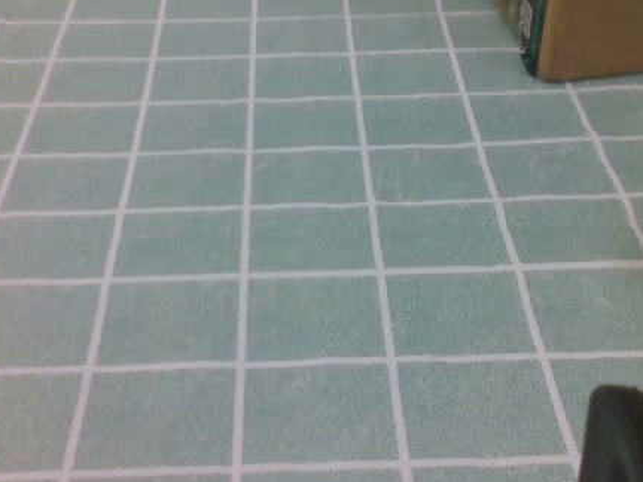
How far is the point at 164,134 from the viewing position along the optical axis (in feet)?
1.263

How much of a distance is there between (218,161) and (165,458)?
14.8 cm

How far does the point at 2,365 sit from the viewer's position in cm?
28.7

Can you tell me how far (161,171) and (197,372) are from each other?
0.110 meters

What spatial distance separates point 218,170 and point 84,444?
13.8cm

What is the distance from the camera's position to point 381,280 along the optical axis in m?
0.315

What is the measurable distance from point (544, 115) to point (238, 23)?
0.535 ft

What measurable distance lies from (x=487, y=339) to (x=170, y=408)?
4.08 inches

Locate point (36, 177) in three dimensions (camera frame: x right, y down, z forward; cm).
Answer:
(-11.4, -2.5, 36.3)

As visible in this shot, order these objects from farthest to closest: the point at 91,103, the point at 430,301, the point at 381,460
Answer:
1. the point at 91,103
2. the point at 430,301
3. the point at 381,460

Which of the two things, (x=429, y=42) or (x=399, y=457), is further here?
(x=429, y=42)

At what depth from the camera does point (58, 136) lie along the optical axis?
0.385m

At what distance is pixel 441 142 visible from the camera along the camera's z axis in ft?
1.244

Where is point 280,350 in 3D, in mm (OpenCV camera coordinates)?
(-13, 35, 290)

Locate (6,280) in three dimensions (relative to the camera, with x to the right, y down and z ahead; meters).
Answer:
(-0.110, 0.014, 0.316)

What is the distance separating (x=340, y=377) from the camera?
0.281m

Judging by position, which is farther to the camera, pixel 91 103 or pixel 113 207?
pixel 91 103

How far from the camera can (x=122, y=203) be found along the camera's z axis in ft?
1.147

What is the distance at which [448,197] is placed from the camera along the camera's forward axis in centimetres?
35.1

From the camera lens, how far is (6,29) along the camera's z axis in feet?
1.504

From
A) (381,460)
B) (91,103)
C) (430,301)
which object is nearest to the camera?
(381,460)

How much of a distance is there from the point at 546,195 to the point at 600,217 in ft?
0.072
